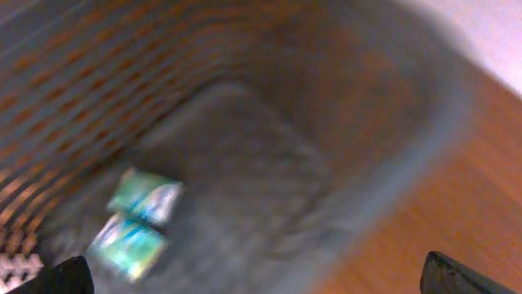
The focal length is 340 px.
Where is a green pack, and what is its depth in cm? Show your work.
Pixel: (147, 193)
Opposite edges: (138, 219), (152, 173)
Apparent size = √((152 − 138)² + (219 − 173)²) = 48 px
Physical size ≈ 6.1 cm
Distance from the camera = focal length × physical size / apparent size = 340 × 6.1 / 48 = 43.2 cm
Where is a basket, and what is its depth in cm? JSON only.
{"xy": [252, 82], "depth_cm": 49.7}
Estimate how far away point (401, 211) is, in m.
0.472
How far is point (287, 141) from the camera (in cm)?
47.5
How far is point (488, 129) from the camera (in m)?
0.514
